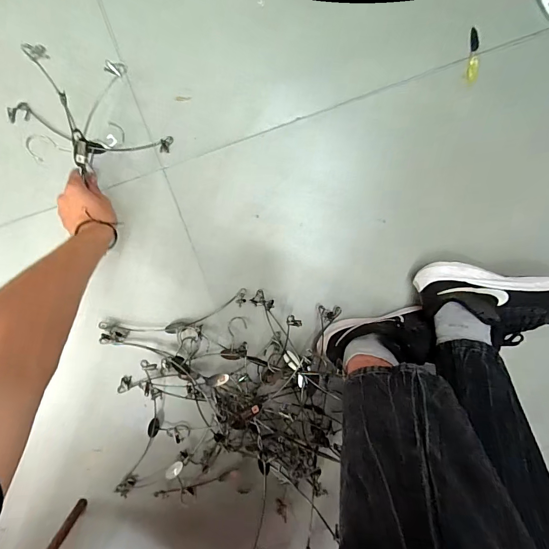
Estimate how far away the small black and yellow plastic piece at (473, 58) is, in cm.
66.1
